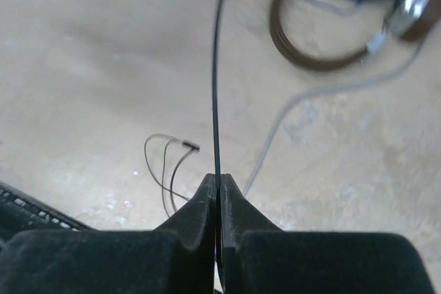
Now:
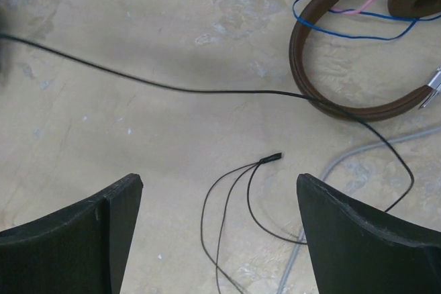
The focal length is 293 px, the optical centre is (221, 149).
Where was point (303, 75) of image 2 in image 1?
[279, 25]
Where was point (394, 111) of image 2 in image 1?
[341, 62]
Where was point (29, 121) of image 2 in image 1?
[2, 32]
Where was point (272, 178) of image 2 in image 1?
[243, 111]
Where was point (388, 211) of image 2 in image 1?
[326, 142]
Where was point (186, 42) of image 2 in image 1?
out of view
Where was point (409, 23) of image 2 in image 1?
[357, 1]
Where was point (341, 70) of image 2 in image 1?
[306, 29]
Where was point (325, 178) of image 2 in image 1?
[285, 114]
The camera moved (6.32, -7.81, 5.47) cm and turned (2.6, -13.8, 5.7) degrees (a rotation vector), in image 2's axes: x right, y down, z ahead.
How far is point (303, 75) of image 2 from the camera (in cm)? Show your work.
Same point in image 1: (279, 25)
Lens distortion: small
Without the rotation = (279, 25) rotated by (-2.6, 13.8, -5.7) degrees = (342, 23)
Shift in y = 23 - 75 = -52 px
Pixels from centre = 23 - 149 = -126 px
Depth = (focal length * move down - pixels from centre * move ahead) / shift = (293 * (-7.81) - (-126) * 5.47) / (-52) = (-2288.33 - (-689.22)) / (-52) = -1599.11 / (-52) = 30.8 cm
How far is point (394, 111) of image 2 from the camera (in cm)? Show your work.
Same point in image 1: (341, 62)
Lens distortion: small
Without the rotation = (341, 62) rotated by (-2.6, 13.8, -5.7) degrees = (421, 49)
Shift in y = 49 - 111 = -62 px
Pixels from centre = 49 - 149 = -100 px
Depth = (focal length * move down - pixels from centre * move ahead) / shift = (293 * (-7.81) - (-100) * 5.47) / (-62) = (-2288.33 - (-547)) / (-62) = -1741.33 / (-62) = 28.1 cm
